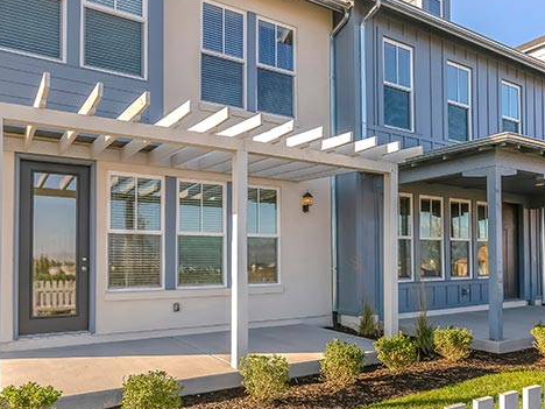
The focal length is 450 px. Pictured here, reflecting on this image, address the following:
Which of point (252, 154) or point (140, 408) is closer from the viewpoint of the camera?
point (140, 408)

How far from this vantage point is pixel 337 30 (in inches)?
366

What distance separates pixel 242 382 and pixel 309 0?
710cm

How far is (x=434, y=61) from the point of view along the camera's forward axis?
10.1 metres

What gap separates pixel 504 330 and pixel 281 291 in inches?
161

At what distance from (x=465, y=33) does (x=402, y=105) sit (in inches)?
91.1

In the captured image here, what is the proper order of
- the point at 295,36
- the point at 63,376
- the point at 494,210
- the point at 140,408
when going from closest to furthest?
the point at 140,408 → the point at 63,376 → the point at 494,210 → the point at 295,36

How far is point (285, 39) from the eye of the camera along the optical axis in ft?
29.1

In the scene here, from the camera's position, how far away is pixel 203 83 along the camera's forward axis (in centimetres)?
793

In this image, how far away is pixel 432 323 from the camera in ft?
28.6

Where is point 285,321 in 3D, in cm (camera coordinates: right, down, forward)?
(26, 220, 837)

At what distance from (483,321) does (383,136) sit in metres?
4.27

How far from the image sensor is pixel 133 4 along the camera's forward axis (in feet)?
23.5

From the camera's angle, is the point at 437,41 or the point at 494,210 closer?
the point at 494,210

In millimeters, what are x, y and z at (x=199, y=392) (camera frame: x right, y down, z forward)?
(-812, 2115, 5004)

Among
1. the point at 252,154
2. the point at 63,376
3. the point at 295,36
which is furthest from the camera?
the point at 295,36

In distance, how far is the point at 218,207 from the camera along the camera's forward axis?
316 inches

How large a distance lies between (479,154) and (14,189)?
7.12m

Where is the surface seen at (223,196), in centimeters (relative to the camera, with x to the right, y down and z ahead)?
(-86, -13, 810)

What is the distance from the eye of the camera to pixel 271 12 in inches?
343

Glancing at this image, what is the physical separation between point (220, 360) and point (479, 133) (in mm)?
8375

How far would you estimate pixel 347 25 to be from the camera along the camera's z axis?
29.9 ft

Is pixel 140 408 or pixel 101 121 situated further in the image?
pixel 101 121
